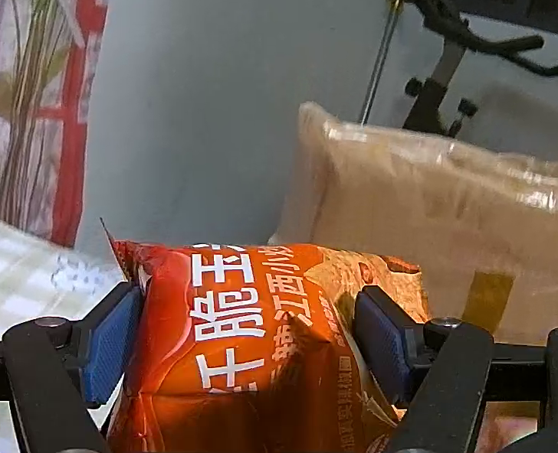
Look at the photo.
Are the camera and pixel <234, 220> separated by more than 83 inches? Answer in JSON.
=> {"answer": false}
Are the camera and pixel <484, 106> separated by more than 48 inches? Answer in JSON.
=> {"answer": true}
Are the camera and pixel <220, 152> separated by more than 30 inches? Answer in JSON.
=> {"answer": true}
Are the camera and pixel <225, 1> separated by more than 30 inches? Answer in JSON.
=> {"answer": true}
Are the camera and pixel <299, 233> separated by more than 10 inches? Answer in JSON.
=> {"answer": true}
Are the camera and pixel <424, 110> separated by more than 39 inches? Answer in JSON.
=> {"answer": true}
